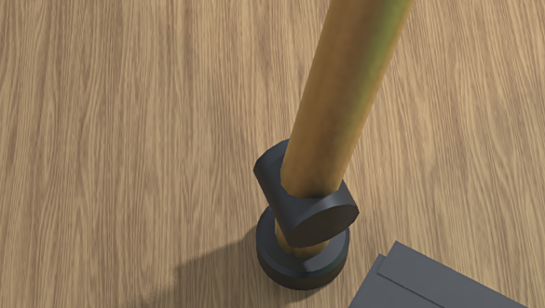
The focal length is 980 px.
| camera depth of the surface at x=283, y=242 | 78 cm |
| distance from camera to the surface at x=533, y=155 | 88 cm |
| nearer to lens (the surface at x=478, y=273 / the surface at x=316, y=126) | the surface at x=316, y=126 |
| the surface at x=351, y=215 z-depth | 73 cm |
| depth of the surface at x=493, y=140 | 89 cm |
| distance camera to the surface at x=184, y=11 | 96 cm |
| est. distance the surface at x=184, y=11 to the surface at x=283, y=242 | 29 cm |
